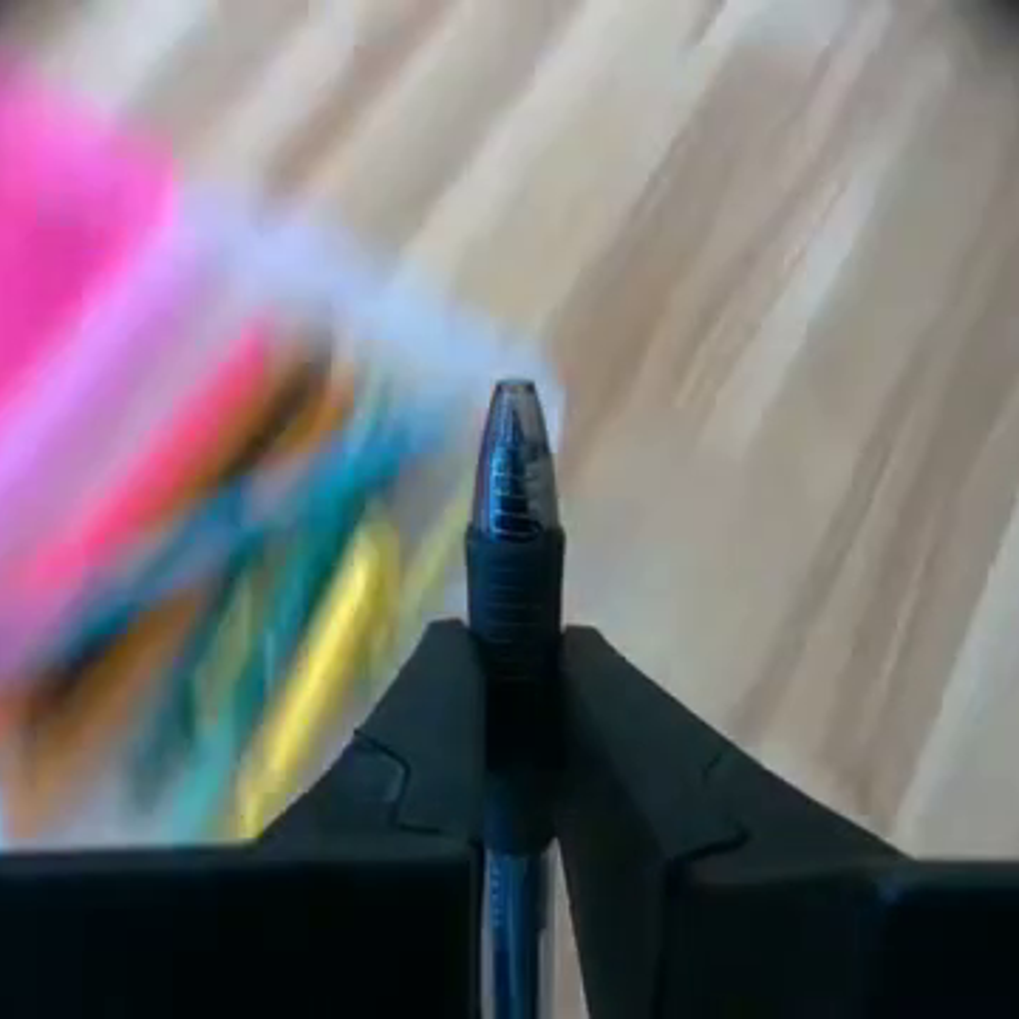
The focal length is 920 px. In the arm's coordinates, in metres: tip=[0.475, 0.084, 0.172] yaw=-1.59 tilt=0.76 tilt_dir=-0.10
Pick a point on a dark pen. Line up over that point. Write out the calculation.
Dark pen: at (516, 533)
Where the gripper would land: (441, 814)
Gap right in the image ≈ -0.004 m
Gap up in the image ≈ 0.010 m
Image right, in the arm's axes = (cos(yaw), sin(yaw)) = (cos(-1.59), sin(-1.59)) = (-0.019, -1.000)
Image up, in the arm's axes = (-sin(yaw), cos(yaw)) = (1.000, -0.019)
Move = gap right * image right + gap up * image up = -0.004 * (-0.019, -1.000) + 0.010 * (1.000, -0.019) = (0.010, 0.004) m
Goal = tip + move = (0.475, 0.084) + (0.010, 0.004) = (0.485, 0.088) m
Distance to move = sqrt(0.010^2 + 0.004^2) = 0.011 m
Already lined up (within 0.02 m)? 0.011 < 0.02, so yes
